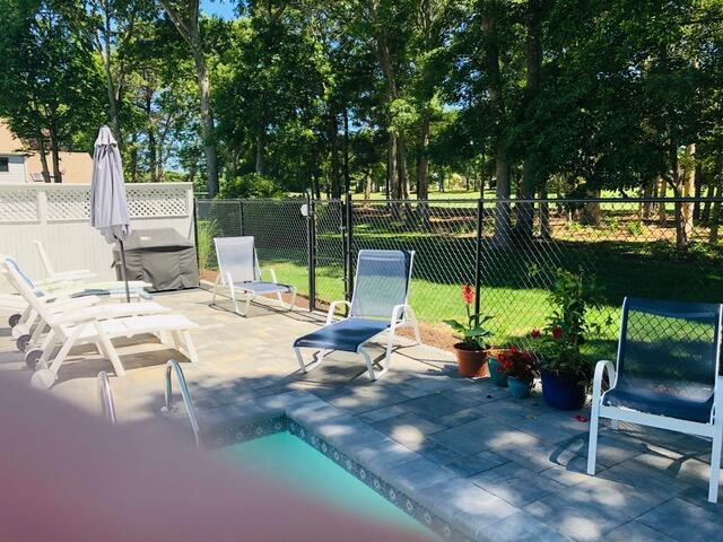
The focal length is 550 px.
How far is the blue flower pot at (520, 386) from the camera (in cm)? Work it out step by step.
Endpoints: (507, 387), (531, 387)
Real span ≈ 19.7 cm
Span in the image = 531 − 507 = 24 px
Distance from the camera = focal length × real span / span in the image = 550 × 19.7 / 24 = 451.5 cm
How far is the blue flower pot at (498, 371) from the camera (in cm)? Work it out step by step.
Endpoints: (490, 356), (504, 387)
Real span ≈ 30.0 cm
Span in the image = √((504 − 490)² + (387 − 356)²) = 34 px
Distance from the camera = focal length × real span / span in the image = 550 × 30.0 / 34 = 485.3 cm
